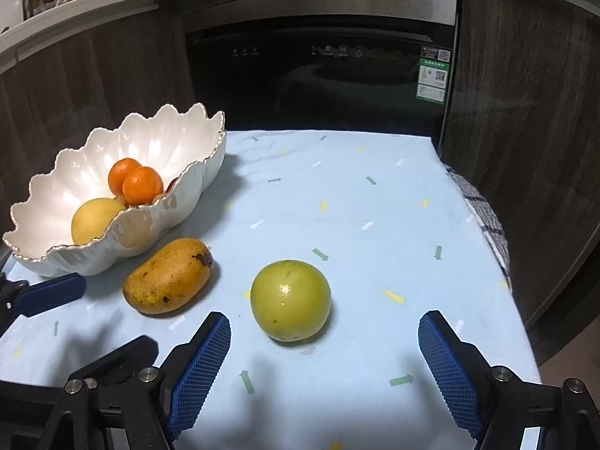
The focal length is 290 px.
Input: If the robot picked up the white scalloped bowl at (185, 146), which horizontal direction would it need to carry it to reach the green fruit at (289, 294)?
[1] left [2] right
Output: 2
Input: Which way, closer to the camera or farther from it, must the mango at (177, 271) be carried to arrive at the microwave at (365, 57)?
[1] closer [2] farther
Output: 2
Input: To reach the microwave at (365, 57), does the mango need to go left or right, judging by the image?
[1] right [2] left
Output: 1
